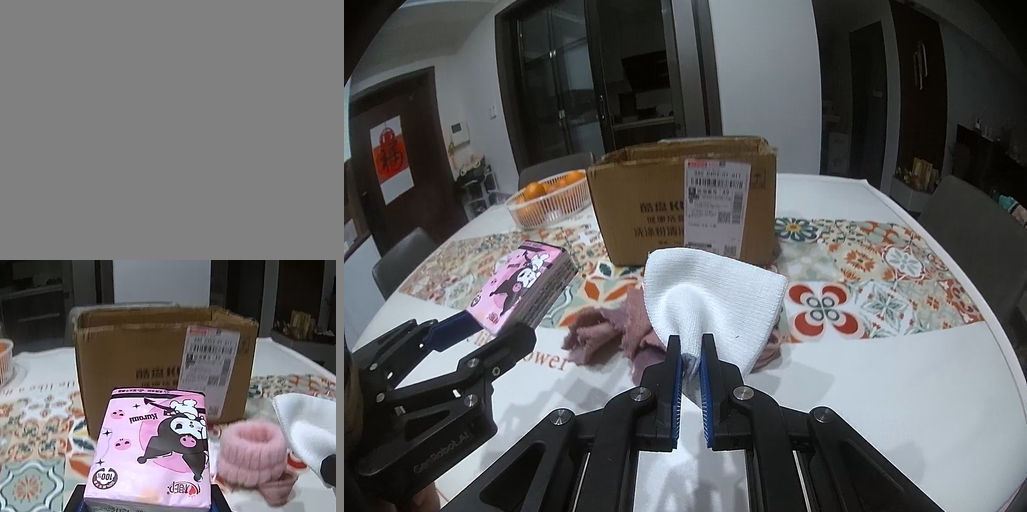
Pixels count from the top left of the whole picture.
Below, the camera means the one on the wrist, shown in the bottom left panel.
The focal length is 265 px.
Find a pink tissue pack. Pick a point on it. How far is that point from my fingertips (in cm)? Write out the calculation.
Where the fingertips would meet: at (145, 492), depth ~ 13.1 cm
Pink tissue pack: at (150, 458), depth ~ 10.7 cm
Ahead = object depth - fingertip depth = 10.7 - 13.1 = -2.4 cm
Right of the fingertips ~ 0.2 cm
Down from the fingertips ~ -2.1 cm
Straight-line distance = sqrt(ahead**2 + right**2 + down**2) = sqrt((-2.4)**2 + 0.2**2 + (-2.1)**2) = 3.2 cm
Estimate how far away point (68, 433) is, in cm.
37.5
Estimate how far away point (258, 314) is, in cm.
270.5
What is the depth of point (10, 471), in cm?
30.7
